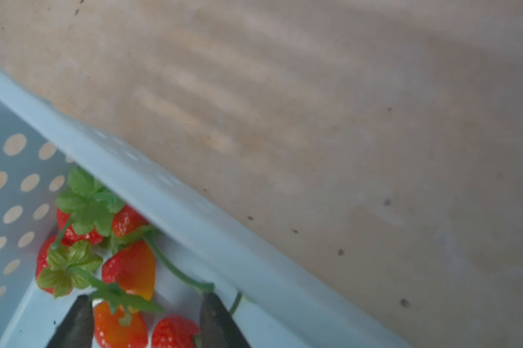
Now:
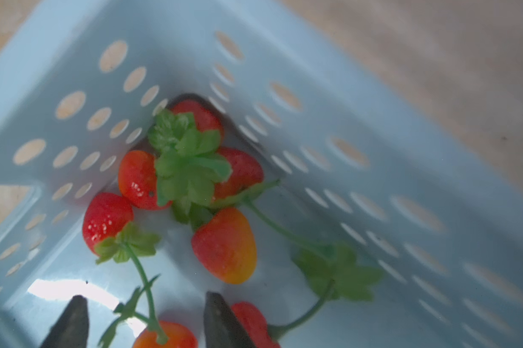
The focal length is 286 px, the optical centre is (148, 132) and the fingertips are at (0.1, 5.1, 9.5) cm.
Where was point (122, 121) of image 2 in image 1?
[29, 176]
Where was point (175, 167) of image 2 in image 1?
[74, 204]
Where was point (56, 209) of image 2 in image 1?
[2, 261]
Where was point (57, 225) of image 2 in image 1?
[14, 273]
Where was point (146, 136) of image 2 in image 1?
[69, 181]
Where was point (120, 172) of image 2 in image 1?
[57, 215]
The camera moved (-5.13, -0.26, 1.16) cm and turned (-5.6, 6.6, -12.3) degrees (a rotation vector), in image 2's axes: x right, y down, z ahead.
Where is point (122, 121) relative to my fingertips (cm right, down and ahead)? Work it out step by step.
Match in image 1: (29, 176)
Lens distortion: small
With the camera's turn undone = (29, 176) rotated by (5.6, -6.6, 12.3) degrees = (-15, 118)
Disparity in x = -15 - 122 = -137 px
Pixels from centre = -15 - 148 = -163 px
Depth = (focal length * move right - pixels from centre * move ahead) / disparity = (286 * (-5.13) - (-163) * 1.16) / (-137) = (-1467.18 - (-189.08)) / (-137) = -1278.1 / (-137) = 9.3 cm
Right of the camera = (x - centre x) * depth / focal length = (122 - 148) * 9.3 / 286 = -0.8 cm
Down from the camera = (y - centre y) * depth / focal length = (121 - 132) * 9.3 / 286 = -0.4 cm
From the fingertips = (right, down, depth) - fingertips = (-0.8, -0.4, 9.3) - (0.1, 5.1, 9.5) = (-0.9, -5.5, -0.2) cm
Would closing now pinch that exact spot? no
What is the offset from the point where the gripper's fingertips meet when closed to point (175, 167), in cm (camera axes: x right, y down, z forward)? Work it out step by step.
Match in image 1: (74, 204)
Lens distortion: small
With the camera's turn undone = (74, 204) rotated by (5.6, -6.6, 12.3) degrees = (28, 156)
Disparity in x = 28 - 175 = -147 px
Pixels from centre = 28 - 148 = -120 px
Depth = (focal length * move right - pixels from centre * move ahead) / disparity = (286 * (-5.13) - (-120) * 1.16) / (-147) = (-1467.18 - (-139.2)) / (-147) = -1327.98 / (-147) = 9.0 cm
Right of the camera = (x - centre x) * depth / focal length = (175 - 148) * 9.0 / 286 = 0.8 cm
Down from the camera = (y - centre y) * depth / focal length = (167 - 132) * 9.0 / 286 = 1.1 cm
From the fingertips = (right, down, depth) - fingertips = (0.8, 1.1, 9.0) - (0.1, 5.1, 9.5) = (0.7, -4.0, -0.5) cm
Would closing now pinch that exact spot? no
